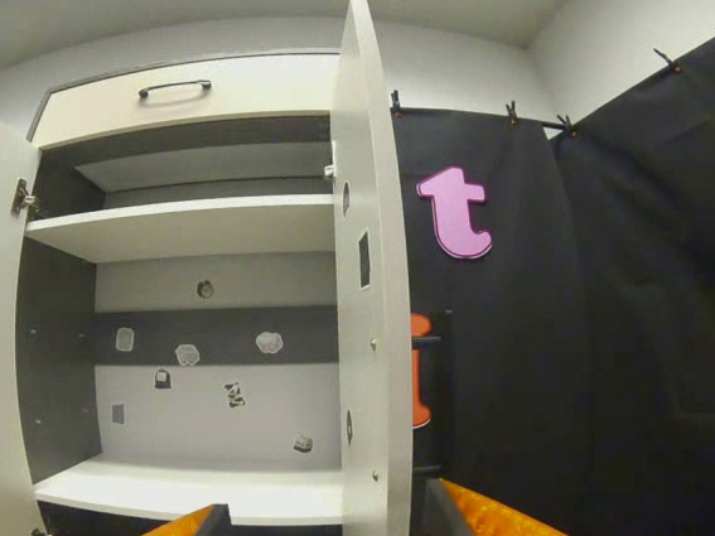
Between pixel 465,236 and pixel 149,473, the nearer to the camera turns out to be pixel 149,473.
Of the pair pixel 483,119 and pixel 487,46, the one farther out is pixel 487,46.
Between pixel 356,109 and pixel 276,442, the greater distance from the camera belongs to pixel 276,442.
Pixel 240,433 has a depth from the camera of 676 millimeters.
